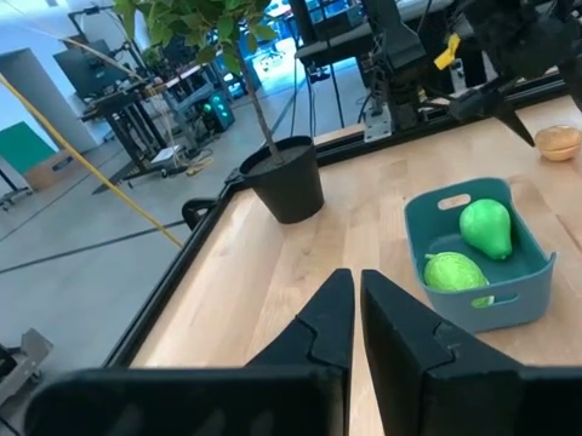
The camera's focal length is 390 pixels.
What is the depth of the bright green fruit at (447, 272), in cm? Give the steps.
True span ≈ 4.8 cm
Endpoints: (423, 272), (481, 272)
Span in pixels = 481 - 423 = 58 px
Distance from the camera = focal length · true span / span in pixels = 390 · 4.8 / 58 = 32.3 cm
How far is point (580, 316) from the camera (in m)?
0.304
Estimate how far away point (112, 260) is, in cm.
285.2
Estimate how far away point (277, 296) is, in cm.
46.9
